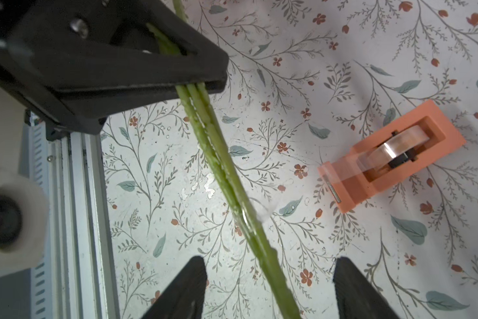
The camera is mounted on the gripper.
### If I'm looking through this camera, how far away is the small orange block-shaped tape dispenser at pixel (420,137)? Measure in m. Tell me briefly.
The small orange block-shaped tape dispenser at pixel (420,137) is at a depth of 0.172 metres.

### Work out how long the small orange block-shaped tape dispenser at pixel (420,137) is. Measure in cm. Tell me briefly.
Along its longest axis, the small orange block-shaped tape dispenser at pixel (420,137) measures 11.2 centimetres.

